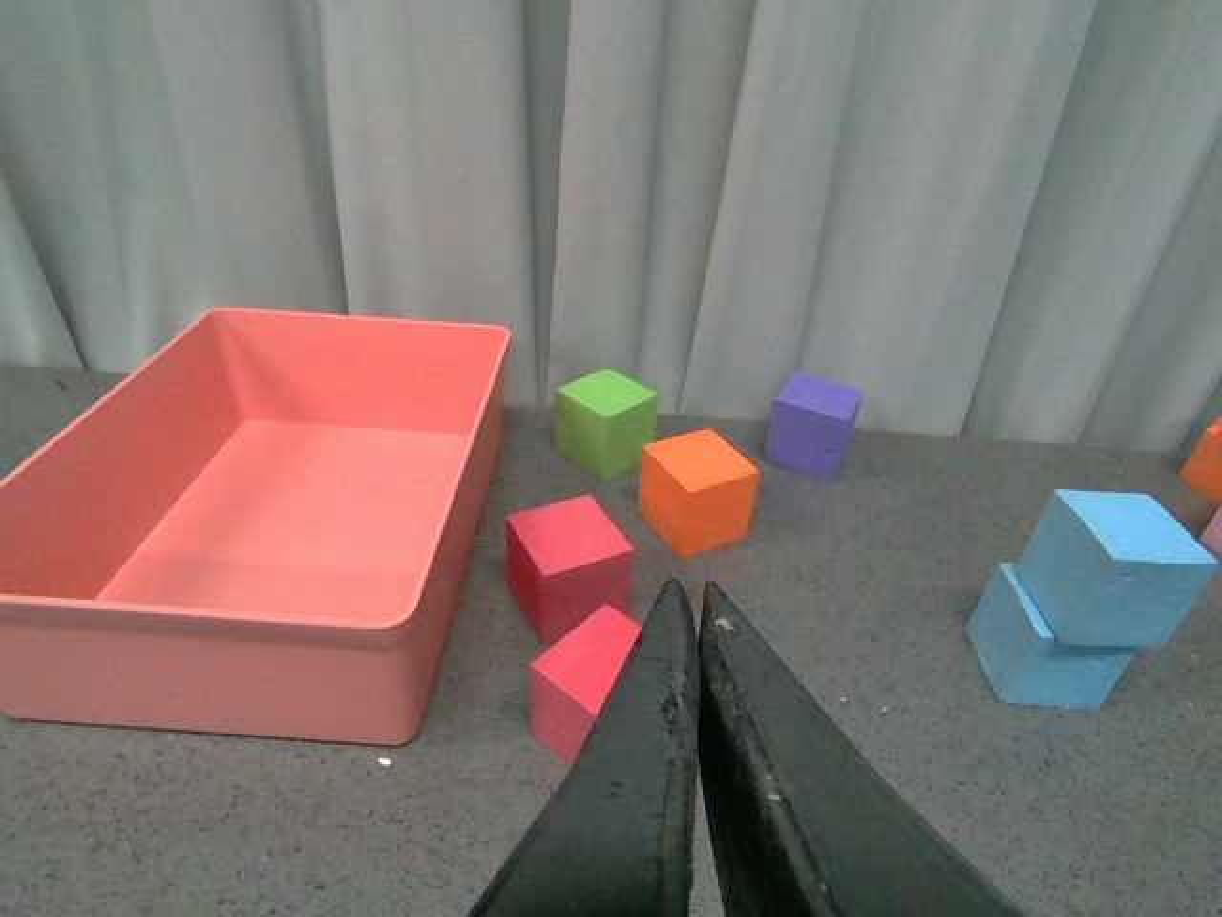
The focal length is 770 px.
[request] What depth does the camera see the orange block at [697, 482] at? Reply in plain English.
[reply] 52.0 centimetres or so.
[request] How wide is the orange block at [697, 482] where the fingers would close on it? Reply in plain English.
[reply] Just about 9.3 centimetres.
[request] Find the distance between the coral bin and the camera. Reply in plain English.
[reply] It's about 52.3 centimetres away.
